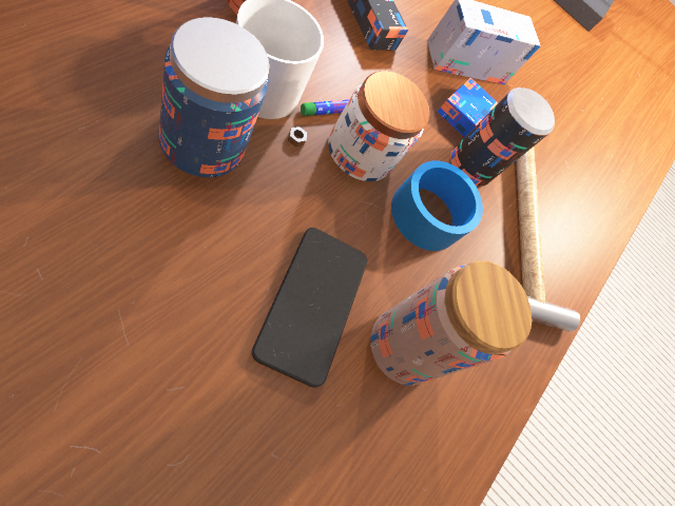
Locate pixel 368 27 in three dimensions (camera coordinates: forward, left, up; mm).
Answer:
(662, -43, 309)

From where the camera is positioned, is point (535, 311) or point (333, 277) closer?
point (333, 277)

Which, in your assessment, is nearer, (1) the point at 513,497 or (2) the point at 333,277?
(2) the point at 333,277

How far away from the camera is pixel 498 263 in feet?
1.970

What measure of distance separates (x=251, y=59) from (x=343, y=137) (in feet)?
0.491

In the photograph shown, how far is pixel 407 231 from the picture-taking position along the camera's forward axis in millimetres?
554

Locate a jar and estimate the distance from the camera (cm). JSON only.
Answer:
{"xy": [211, 95], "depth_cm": 39.0}

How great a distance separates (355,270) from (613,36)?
0.814 m

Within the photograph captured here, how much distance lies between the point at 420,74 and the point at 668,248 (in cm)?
165.6

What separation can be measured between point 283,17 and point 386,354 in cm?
38.2

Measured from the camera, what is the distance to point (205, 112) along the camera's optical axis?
403mm

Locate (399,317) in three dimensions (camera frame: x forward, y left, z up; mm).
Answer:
(439, -56, -59)

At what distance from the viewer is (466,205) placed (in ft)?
1.889

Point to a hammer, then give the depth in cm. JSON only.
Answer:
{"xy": [534, 251], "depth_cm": 59.7}

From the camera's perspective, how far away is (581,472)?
4.301 feet

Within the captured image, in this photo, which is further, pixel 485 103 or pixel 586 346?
pixel 586 346

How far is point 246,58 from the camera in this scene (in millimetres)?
409

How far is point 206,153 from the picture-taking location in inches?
17.88

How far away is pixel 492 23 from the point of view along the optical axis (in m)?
0.661
